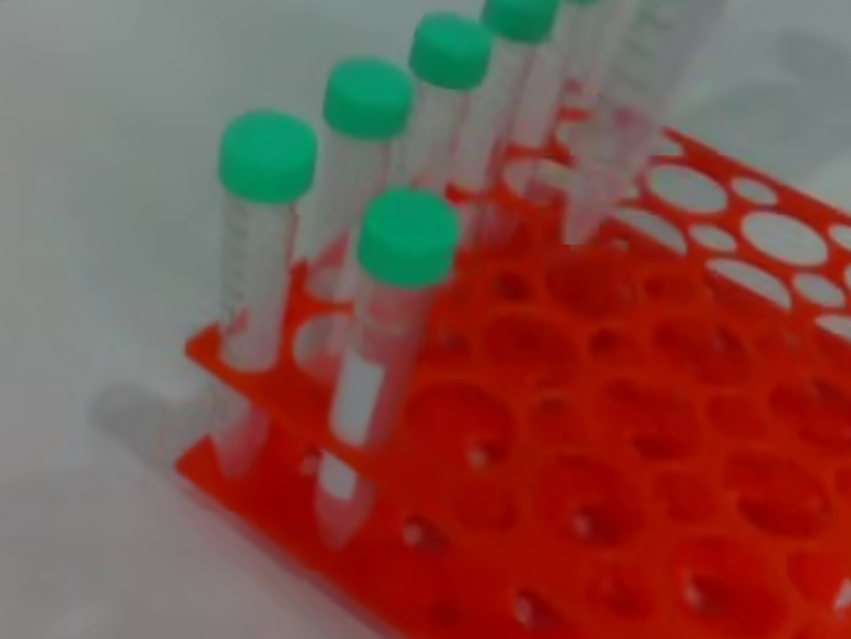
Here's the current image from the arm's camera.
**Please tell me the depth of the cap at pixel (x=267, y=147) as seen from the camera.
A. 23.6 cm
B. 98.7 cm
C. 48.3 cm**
A

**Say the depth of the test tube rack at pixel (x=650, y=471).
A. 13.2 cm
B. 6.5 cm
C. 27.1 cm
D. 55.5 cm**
C

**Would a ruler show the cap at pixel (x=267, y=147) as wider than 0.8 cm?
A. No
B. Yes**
B

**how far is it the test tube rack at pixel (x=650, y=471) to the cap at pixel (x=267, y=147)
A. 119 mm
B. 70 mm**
A

